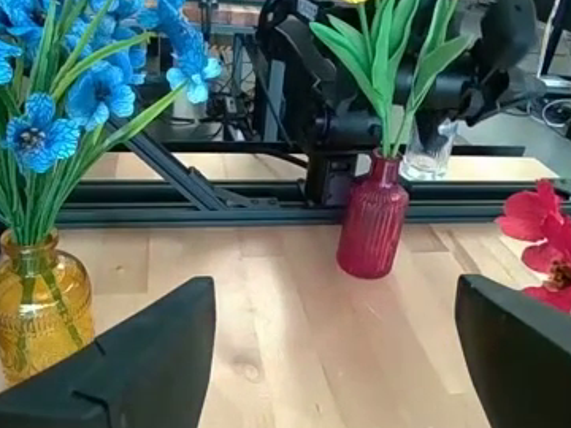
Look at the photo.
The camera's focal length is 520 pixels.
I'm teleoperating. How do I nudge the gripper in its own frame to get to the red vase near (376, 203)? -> right by 7.8 centimeters, down by 10.7 centimeters and forward by 36.5 centimeters
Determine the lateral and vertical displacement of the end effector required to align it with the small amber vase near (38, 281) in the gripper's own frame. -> left by 16.5 centimeters and down by 9.9 centimeters
